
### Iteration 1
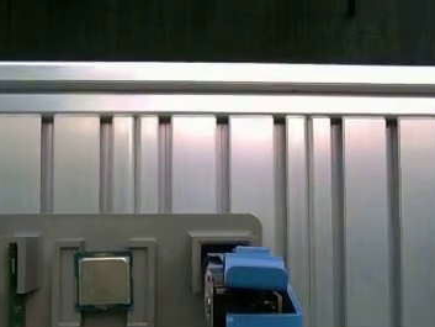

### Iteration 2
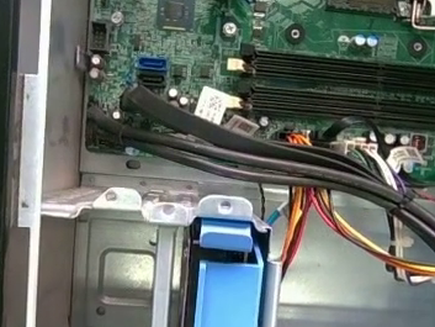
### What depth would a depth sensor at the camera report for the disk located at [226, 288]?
0.156 m.

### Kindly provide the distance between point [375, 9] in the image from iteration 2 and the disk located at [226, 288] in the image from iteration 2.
0.214 m.

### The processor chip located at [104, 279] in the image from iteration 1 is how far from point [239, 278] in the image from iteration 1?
0.191 m.

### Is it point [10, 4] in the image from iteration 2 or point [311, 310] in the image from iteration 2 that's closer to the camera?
Point [10, 4] in the image from iteration 2.

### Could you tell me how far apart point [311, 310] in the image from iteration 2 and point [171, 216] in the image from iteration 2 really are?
0.196 m.

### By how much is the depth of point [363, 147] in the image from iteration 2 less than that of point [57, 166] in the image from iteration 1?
0.050 m.

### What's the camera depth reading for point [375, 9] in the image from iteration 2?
0.299 m.

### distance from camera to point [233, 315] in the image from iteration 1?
0.120 m.

